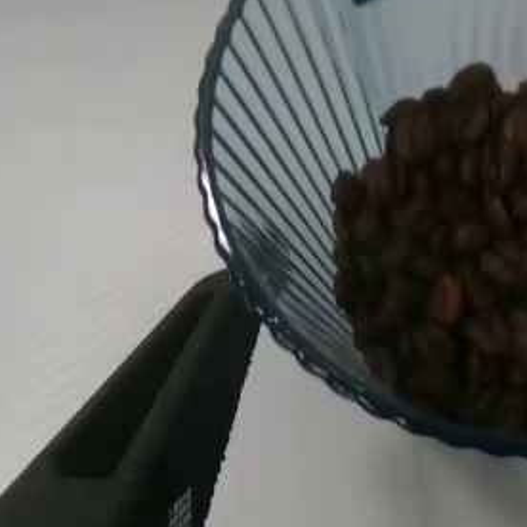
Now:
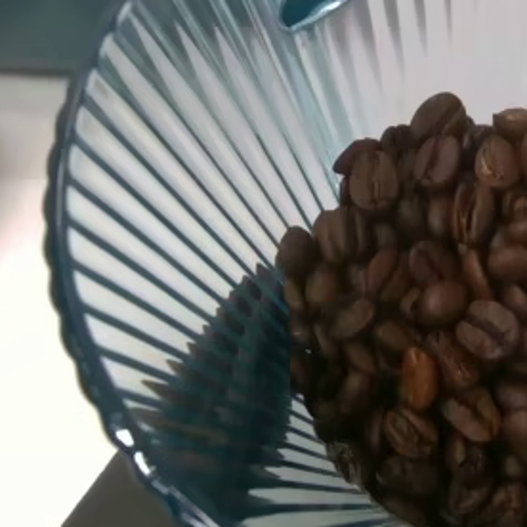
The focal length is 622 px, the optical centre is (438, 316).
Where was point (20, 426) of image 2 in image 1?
[5, 226]
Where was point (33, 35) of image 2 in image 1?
out of view
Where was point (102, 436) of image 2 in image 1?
[92, 232]
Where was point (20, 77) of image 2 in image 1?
out of view
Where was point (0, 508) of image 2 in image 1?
out of view
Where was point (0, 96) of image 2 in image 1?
out of view
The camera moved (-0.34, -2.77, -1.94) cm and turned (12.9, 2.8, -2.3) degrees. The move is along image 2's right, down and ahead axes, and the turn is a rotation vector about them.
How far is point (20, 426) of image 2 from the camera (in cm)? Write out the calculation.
Same point in image 1: (5, 226)
Lens distortion: too large to triangulate
Depth ≈ 20.7 cm
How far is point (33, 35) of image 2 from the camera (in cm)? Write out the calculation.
Same point in image 1: out of view, so can't triangulate
Depth ≈ 24.4 cm
